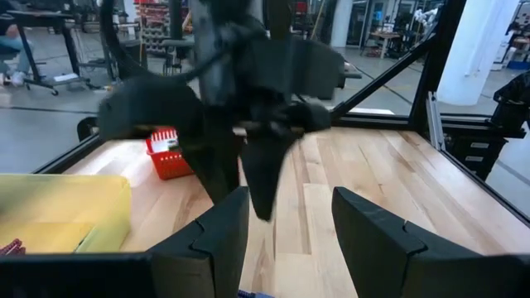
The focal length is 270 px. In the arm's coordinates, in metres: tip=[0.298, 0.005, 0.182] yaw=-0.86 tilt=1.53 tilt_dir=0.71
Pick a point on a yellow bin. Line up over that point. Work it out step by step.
Yellow bin: pixel (65, 211)
Going straight down, the gripper lands: below the image
Gap right in the image ~ -0.265 m
Gap up in the image ~ 0.191 m
Image right, in the arm's axes = (cos(yaw), sin(yaw)) = (cos(-0.86), sin(-0.86)) = (0.652, -0.758)
Image up, in the arm's axes = (-sin(yaw), cos(yaw)) = (0.758, 0.652)
Move = gap right * image right + gap up * image up = -0.265 * (0.652, -0.758) + 0.191 * (0.758, 0.652) = (-0.028, 0.325) m
Target = tip + move = (0.298, 0.005) + (-0.028, 0.325) = (0.270, 0.330) m
Length of the move = sqrt((-0.028)**2 + 0.325**2) = 0.326 m
Lined up before the move (within 0.02 m)? 0.326 >= 0.02, so no
